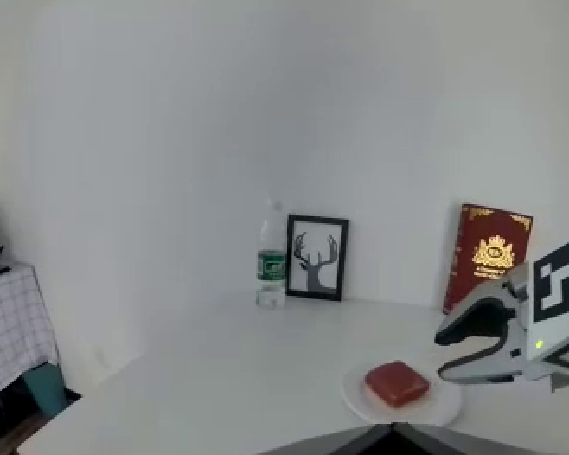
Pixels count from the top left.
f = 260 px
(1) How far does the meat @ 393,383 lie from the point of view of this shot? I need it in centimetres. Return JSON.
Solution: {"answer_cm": 25.5}
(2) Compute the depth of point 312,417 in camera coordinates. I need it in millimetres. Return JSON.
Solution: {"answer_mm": 244}
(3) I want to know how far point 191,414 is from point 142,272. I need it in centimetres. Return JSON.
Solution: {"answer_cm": 71.6}
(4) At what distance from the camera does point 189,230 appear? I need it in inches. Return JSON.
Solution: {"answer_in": 31.5}
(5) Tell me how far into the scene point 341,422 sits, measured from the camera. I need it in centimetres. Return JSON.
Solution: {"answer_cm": 22.9}
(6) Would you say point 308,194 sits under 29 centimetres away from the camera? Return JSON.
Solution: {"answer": false}
